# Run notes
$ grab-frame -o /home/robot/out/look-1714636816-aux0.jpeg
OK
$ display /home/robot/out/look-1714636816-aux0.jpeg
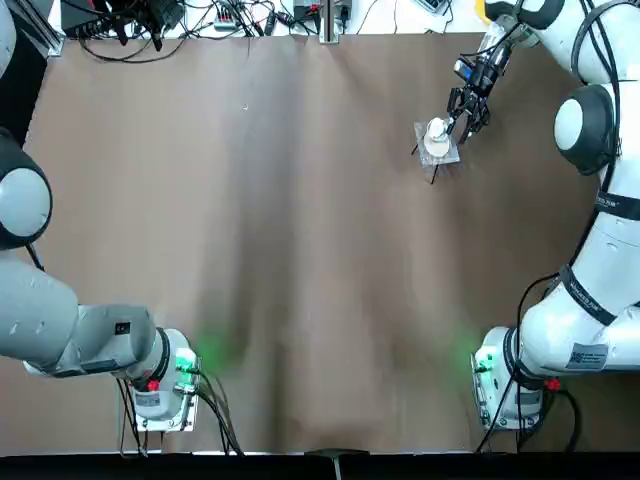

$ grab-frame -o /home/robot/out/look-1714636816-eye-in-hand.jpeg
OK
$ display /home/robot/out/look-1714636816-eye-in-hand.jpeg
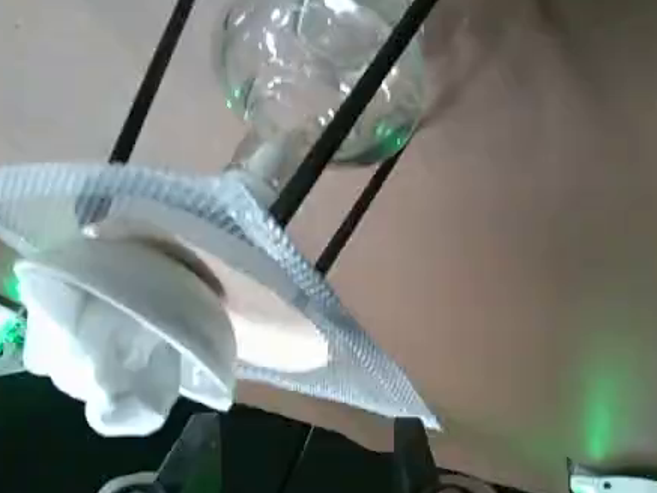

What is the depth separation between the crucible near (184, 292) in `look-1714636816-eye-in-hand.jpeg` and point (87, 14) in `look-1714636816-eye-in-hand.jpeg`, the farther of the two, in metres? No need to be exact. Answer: around 0.14 m
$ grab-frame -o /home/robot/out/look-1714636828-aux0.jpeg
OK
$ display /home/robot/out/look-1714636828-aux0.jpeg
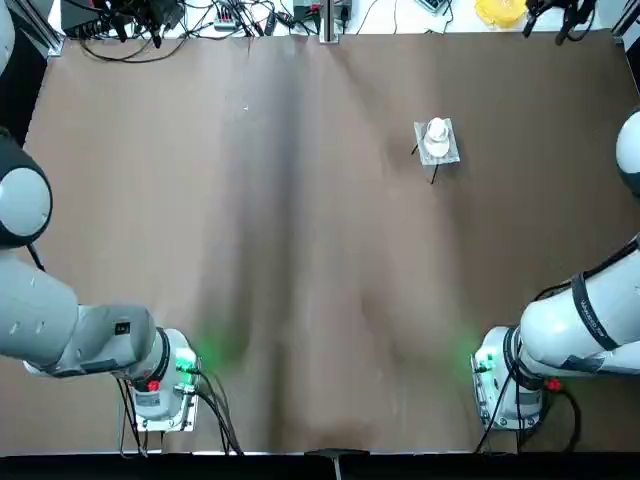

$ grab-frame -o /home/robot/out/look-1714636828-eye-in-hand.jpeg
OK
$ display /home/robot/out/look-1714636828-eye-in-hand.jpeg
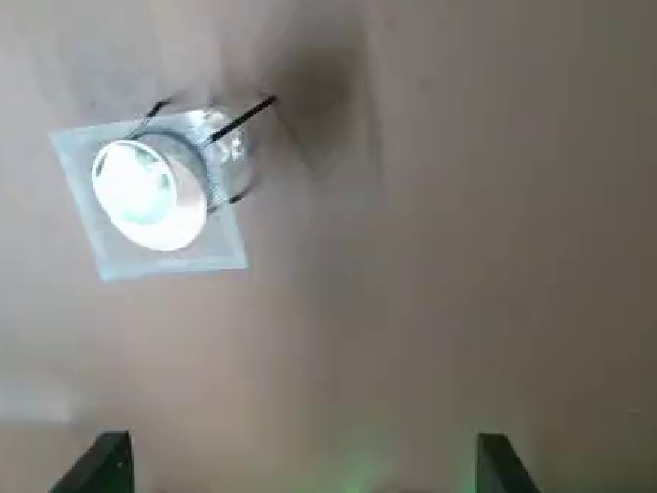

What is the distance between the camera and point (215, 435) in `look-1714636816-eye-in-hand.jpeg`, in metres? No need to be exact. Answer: around 0.15 m
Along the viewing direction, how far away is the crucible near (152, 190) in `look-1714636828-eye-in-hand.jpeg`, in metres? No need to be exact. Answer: around 0.44 m
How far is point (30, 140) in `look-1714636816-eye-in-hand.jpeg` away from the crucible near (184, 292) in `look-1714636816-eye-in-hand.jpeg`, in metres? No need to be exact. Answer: around 0.35 m
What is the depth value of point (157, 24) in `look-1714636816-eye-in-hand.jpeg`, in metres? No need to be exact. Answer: around 0.27 m
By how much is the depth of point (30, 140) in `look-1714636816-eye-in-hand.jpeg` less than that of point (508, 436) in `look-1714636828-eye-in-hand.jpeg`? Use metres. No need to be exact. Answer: 0.21 m
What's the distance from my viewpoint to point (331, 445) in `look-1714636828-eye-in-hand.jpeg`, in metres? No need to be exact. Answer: around 0.70 m
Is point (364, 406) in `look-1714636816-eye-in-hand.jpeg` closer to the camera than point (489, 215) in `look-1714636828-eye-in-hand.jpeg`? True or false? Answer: true
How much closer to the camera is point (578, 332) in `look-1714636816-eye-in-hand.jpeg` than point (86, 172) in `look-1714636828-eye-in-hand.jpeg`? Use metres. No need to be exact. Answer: 0.09 m
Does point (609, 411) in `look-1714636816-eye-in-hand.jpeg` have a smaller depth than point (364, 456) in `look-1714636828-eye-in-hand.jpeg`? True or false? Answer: true
